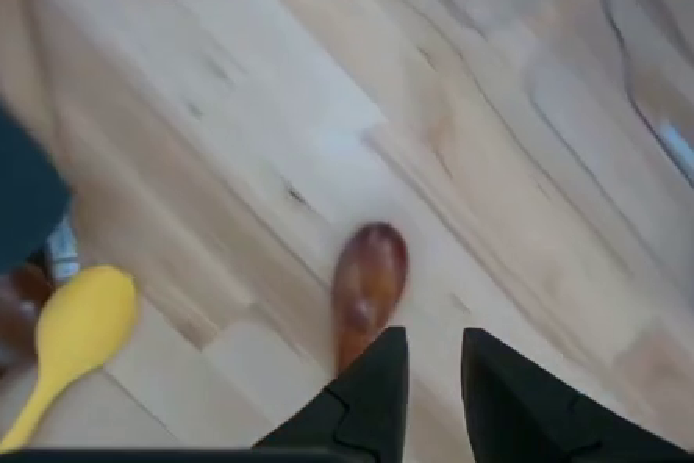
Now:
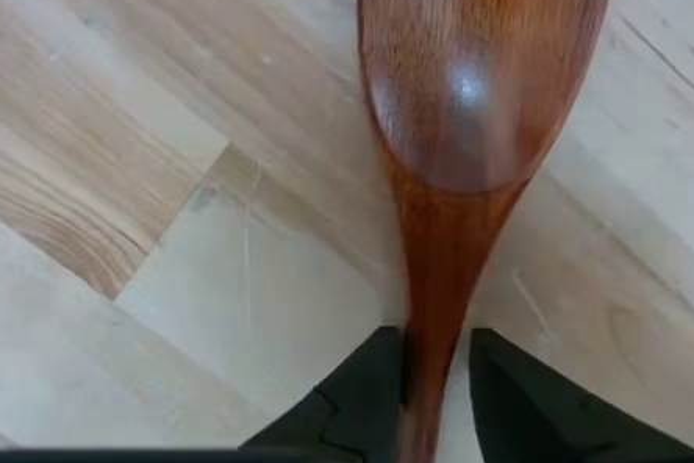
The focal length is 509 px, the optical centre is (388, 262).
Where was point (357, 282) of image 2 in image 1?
[292, 353]
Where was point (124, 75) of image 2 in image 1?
[225, 276]
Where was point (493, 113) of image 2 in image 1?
[341, 303]
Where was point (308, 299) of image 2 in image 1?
[274, 358]
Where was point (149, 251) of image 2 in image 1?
[220, 335]
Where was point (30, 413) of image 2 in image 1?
[156, 394]
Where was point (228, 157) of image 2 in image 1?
[255, 306]
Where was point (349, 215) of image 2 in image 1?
[293, 329]
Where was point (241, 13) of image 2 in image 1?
[268, 263]
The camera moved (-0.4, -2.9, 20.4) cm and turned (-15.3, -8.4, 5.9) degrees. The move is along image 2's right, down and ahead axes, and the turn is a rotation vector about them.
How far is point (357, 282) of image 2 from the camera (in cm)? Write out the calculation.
Same point in image 1: (292, 353)
Lens distortion: small
Without the rotation = (292, 353) rotated by (15.3, 8.4, -5.9) degrees = (371, 221)
Parallax in y = 221 - 282 = -61 px
Pixels from centre = 221 - 262 = -41 px
Depth = (focal length · move down - pixels from centre · move ahead) / parallax = (509 · (-2.9) - (-41) · 20.4) / (-61) = (-1476.1 - (-836.4)) / (-61) = -639.7 / (-61) = 10.5 cm
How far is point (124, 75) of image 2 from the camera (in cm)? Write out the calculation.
Same point in image 1: (225, 276)
Lens distortion: small
Without the rotation = (225, 276) rotated by (15.3, 8.4, -5.9) degrees = (297, 153)
Parallax in x = 297 - 124 = 173 px
Pixels from centre = 297 - 388 = -91 px
Depth = (focal length · move right - pixels from centre · move ahead) / parallax = (509 · (-0.4) - (-91) · 20.4) / 173 = (-203.6 - (-1856.4)) / 173 = 1652.8 / 173 = 9.6 cm
